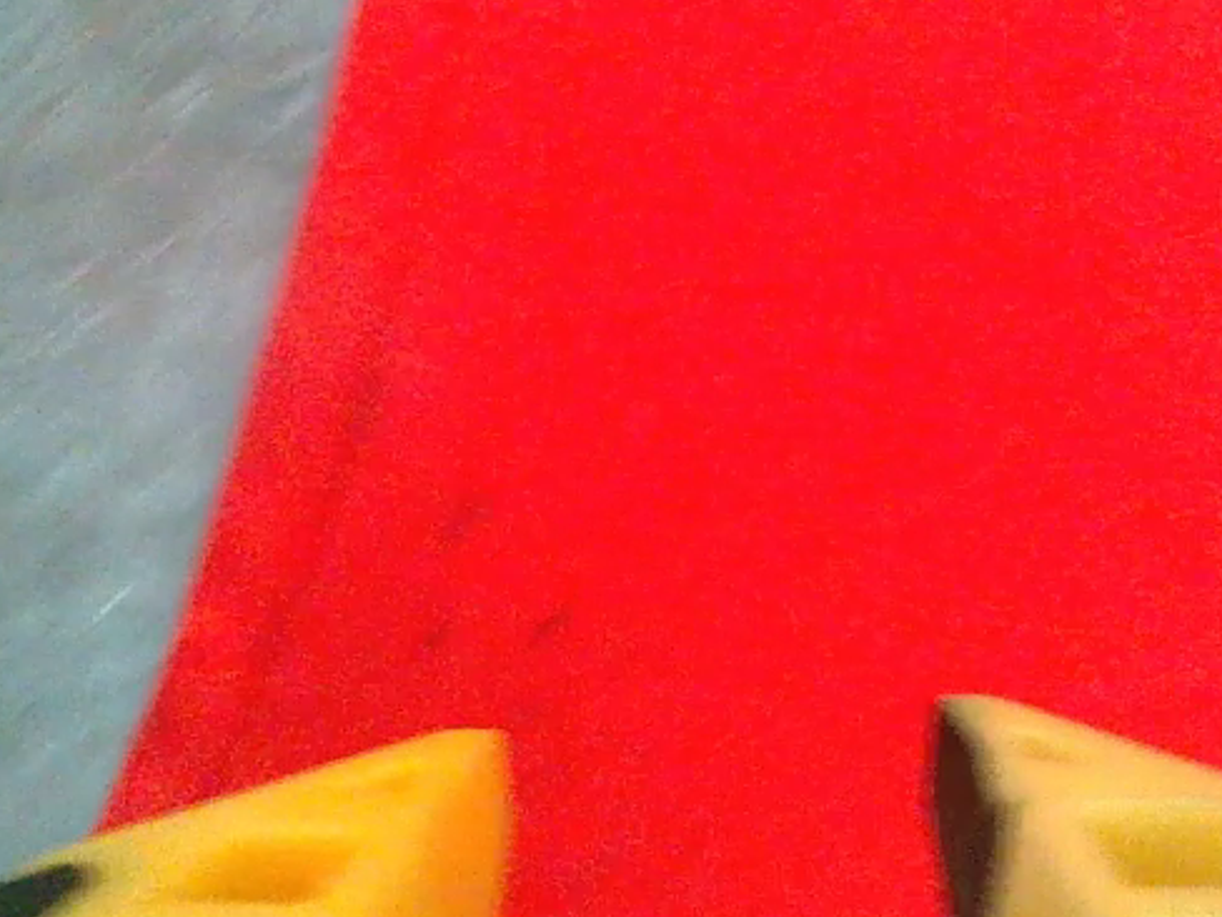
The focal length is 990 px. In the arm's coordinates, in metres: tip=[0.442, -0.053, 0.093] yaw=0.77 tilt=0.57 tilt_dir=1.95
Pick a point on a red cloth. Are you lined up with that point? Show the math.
Red cloth: pixel (910, 239)
Going straight down, the gripper lands at: (615, 622)
Error right in the picture ≈ 0.054 m
Error up in the picture ≈ 0.067 m
Picture right, in the arm's axes = (cos(yaw), sin(yaw)) = (cos(0.77), sin(0.77)) = (0.718, 0.696)
Picture up, in the arm's axes = (-sin(yaw), cos(yaw)) = (-0.696, 0.718)
Move = error right · picture right + error up · picture up = 0.054 · (0.718, 0.696) + 0.067 · (-0.696, 0.718) = (-0.008, 0.086) m
New position = tip + move = (0.442, -0.053) + (-0.008, 0.086) = (0.434, 0.033) m
Length of the move = √((-0.008)² + 0.086²) = 0.086 m
Lined up (within 0.02 m)? 0.086 ≥ 0.02, so no
